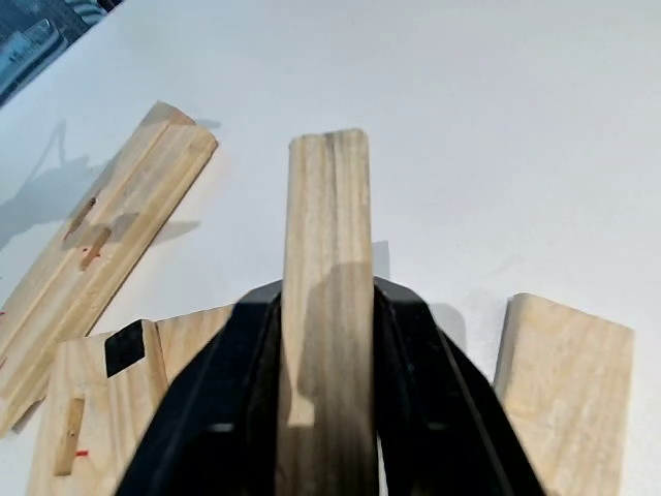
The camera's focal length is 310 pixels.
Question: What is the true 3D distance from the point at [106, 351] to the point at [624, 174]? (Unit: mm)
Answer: 259 millimeters.

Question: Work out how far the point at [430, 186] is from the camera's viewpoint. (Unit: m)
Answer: 0.169 meters.

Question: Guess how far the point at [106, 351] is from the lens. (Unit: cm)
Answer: 15.9 centimeters.

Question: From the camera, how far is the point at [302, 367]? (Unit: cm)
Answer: 7.5 centimeters.

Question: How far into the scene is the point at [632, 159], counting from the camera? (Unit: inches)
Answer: 5.5 inches.

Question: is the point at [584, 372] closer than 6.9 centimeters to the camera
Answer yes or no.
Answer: No.

